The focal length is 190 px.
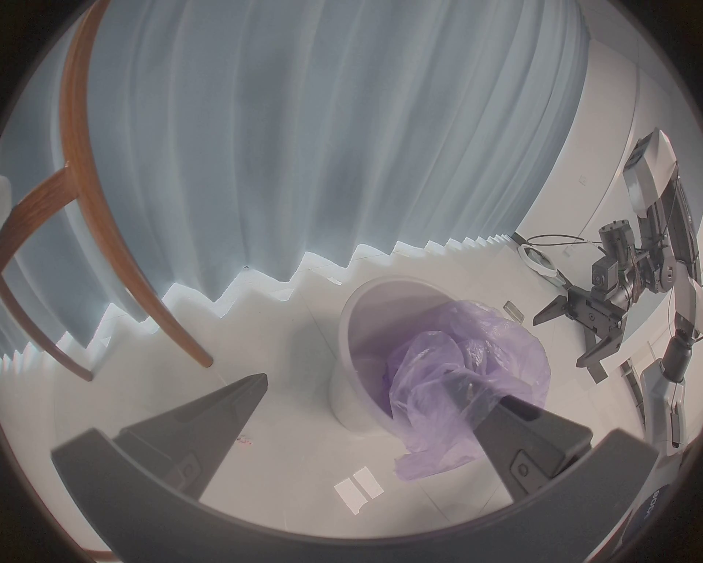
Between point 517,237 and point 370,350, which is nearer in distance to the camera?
point 370,350

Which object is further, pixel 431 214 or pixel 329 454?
pixel 431 214

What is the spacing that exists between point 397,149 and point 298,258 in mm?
439

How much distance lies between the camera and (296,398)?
34.3cm

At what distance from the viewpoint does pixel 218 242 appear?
36.7 cm

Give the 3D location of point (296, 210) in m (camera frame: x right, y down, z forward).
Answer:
(-0.123, -0.164, 0.398)

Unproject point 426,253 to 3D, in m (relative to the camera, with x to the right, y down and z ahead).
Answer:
(0.370, -0.147, 0.895)

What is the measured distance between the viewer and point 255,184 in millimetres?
335

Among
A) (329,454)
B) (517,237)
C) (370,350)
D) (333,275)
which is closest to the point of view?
(329,454)

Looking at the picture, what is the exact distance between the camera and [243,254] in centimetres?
47.8

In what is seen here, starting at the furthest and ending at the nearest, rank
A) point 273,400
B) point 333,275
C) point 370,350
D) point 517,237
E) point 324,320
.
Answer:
point 517,237, point 333,275, point 324,320, point 370,350, point 273,400

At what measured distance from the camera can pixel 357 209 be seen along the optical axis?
18.52 inches

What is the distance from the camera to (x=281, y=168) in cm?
29.2

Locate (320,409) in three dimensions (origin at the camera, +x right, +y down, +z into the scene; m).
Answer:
(-0.063, 0.255, 0.339)

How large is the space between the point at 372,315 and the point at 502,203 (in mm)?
1292

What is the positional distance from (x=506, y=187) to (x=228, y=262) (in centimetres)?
141.2

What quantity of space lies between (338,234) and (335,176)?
0.167 metres

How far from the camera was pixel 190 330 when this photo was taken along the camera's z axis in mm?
372

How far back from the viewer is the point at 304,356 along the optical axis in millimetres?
414

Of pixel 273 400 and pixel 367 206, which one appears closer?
pixel 273 400

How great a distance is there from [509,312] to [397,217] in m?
0.694

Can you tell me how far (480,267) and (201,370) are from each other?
127.4cm

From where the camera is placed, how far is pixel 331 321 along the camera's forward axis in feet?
1.642
